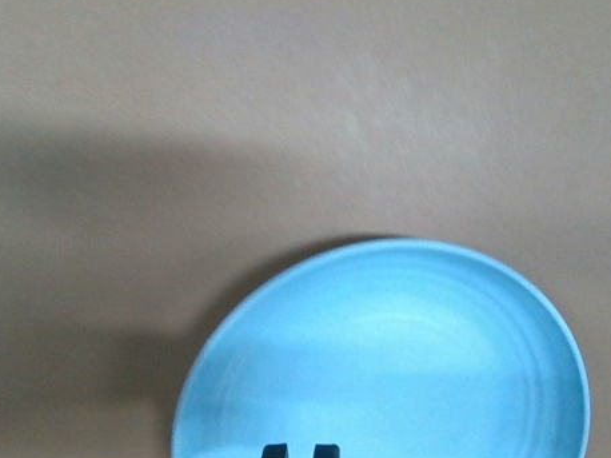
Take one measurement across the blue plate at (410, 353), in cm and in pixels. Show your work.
Physical size ≈ 18.6 cm
Edges: (192, 371), (588, 409)
Apparent size = √((588 - 192)² + (409 - 371)²) = 398 px
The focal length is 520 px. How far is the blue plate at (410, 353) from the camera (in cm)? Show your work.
Distance from the camera = focal length × physical size / apparent size = 520 × 18.6 / 398 = 24.3 cm
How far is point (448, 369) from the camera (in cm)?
25.3
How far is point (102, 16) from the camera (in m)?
0.20
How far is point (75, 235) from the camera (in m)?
0.22
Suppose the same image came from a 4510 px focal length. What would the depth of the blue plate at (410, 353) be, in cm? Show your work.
Distance from the camera = focal length × physical size / apparent size = 4510 × 18.6 / 398 = 210.8 cm
